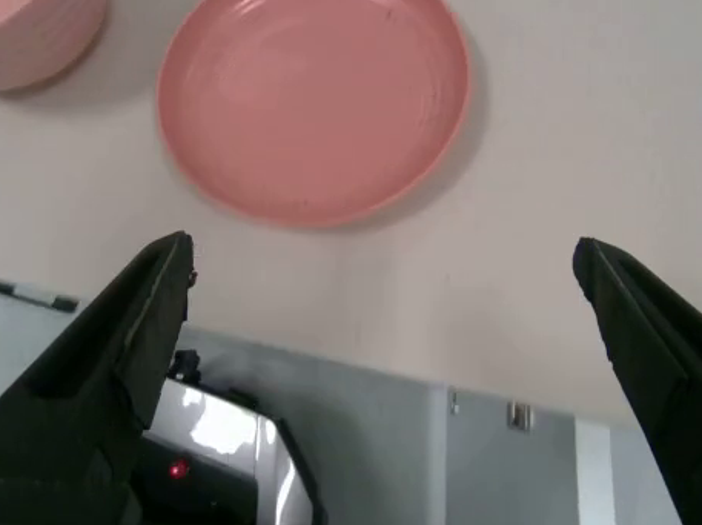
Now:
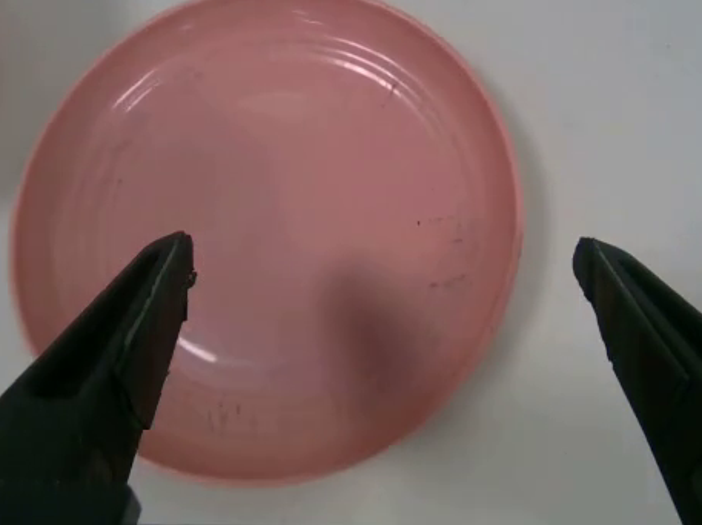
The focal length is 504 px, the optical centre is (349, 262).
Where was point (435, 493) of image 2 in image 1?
[428, 256]
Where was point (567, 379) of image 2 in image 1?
[508, 187]
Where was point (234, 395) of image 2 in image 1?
[292, 209]
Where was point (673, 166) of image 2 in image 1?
[571, 60]
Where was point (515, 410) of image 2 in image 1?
[476, 206]
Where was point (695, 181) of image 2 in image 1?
[585, 69]
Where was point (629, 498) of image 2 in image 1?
[549, 250]
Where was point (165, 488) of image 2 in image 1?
[251, 267]
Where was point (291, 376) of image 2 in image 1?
[329, 196]
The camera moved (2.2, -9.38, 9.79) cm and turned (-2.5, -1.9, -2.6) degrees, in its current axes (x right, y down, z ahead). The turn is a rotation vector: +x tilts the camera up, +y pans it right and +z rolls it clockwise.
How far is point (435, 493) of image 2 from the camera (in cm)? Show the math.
Match in image 1: (428, 256)
Lens distortion: small
With the camera's turn undone = (428, 256) rotated by (2.5, 1.9, 2.6) degrees = (446, 238)
Shift in y = 238 - 493 = -255 px
Pixels from centre = 238 - 262 = -24 px
Depth = (focal length * move down - pixels from centre * move ahead) / shift = (504 * (-9.38) - (-24) * 9.79) / (-255) = (-4727.52 - (-234.96)) / (-255) = -4492.56 / (-255) = 17.6 cm
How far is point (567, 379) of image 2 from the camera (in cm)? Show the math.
Match in image 1: (508, 187)
Lens distortion: small
With the camera's turn undone = (508, 187) rotated by (2.5, 1.9, 2.6) degrees = (532, 171)
Shift in y = 171 - 379 = -208 px
Pixels from centre = 171 - 262 = -91 px
Depth = (focal length * move down - pixels from centre * move ahead) / shift = (504 * (-9.38) - (-91) * 9.79) / (-208) = (-4727.52 - (-890.89)) / (-208) = -3836.63 / (-208) = 18.4 cm
